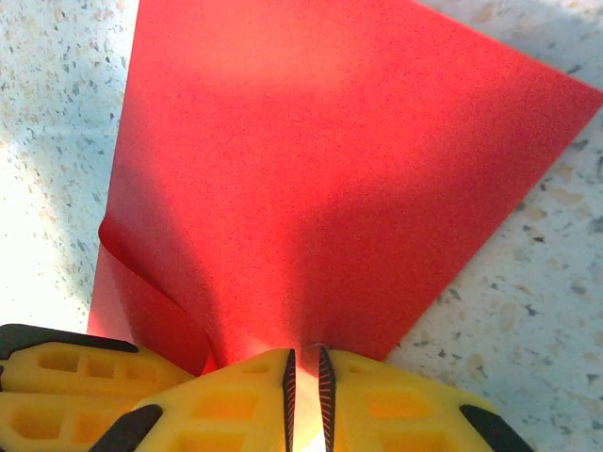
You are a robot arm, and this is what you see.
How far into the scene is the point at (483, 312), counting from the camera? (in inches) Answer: The camera is 3 inches from the point at (483, 312).
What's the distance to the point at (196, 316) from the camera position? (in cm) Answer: Maybe 12 centimeters.
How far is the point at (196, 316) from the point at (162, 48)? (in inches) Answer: I'd say 3 inches.
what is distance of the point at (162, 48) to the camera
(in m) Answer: It's 0.09 meters away.
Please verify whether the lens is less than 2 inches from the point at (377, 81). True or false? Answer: false
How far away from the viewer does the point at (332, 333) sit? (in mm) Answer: Maybe 89 millimeters.
